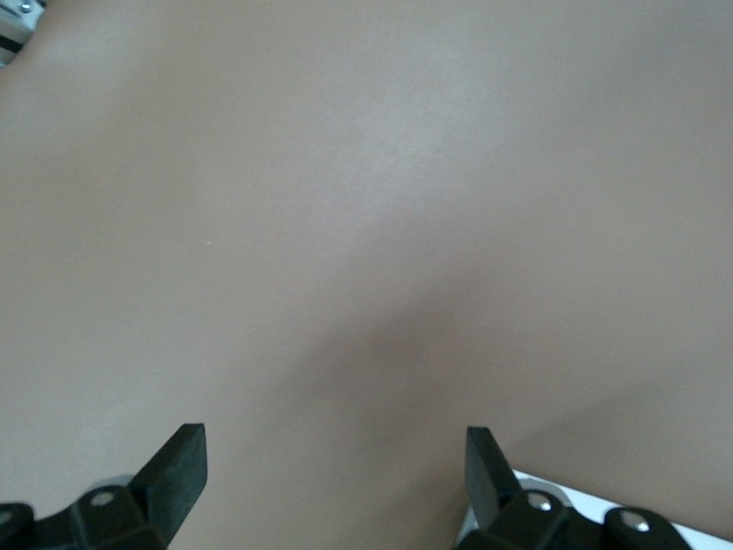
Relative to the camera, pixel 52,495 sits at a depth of 0.458 m.
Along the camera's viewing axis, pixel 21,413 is 0.446 m out.
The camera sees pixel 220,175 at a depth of 0.399 m.
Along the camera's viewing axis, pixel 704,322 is 0.394 m out.
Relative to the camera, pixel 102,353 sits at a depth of 0.431 m.
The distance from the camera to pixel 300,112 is 0.387 m.
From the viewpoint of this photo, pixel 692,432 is 0.411 m away.
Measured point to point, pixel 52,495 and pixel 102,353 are 0.170 m apart.
